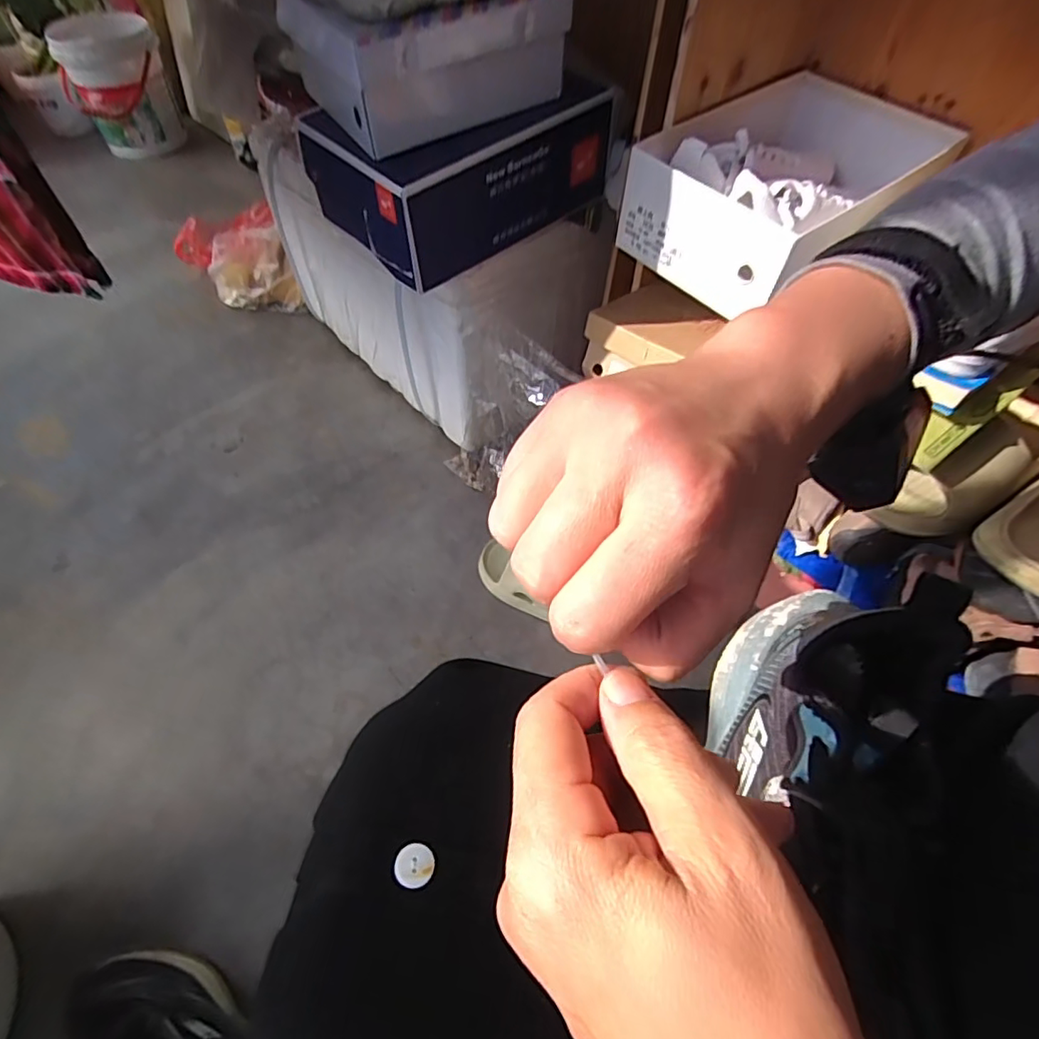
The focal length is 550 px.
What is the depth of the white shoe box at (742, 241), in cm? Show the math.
Opposite edges: (615, 245), (966, 134)
True span ~ 41.5 cm
Span in the image = sqrt((966 - 615)**2 + (245 - 134)**2) = 368 px
Depth = focal length * true span / span in the image = 550 * 41.5 / 368 = 62.0 cm
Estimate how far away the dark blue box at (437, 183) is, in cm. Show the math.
Opposite edges: (300, 158), (614, 114)
True span ~ 40.8 cm
Span in the image = sqrt((614 - 300)**2 + (158 - 114)**2) = 317 px
Depth = focal length * true span / span in the image = 550 * 40.8 / 317 = 70.8 cm
